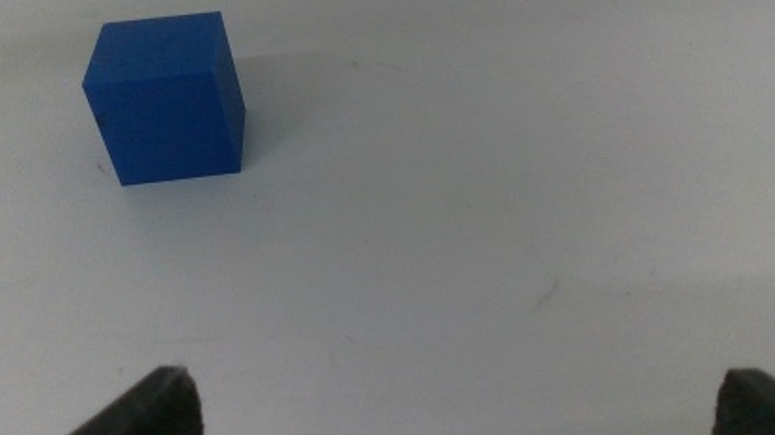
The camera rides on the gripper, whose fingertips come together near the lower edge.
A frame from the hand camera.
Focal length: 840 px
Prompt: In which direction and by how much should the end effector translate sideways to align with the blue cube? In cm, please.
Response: left by 10.9cm

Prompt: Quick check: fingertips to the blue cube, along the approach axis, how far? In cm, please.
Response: ~23.1cm

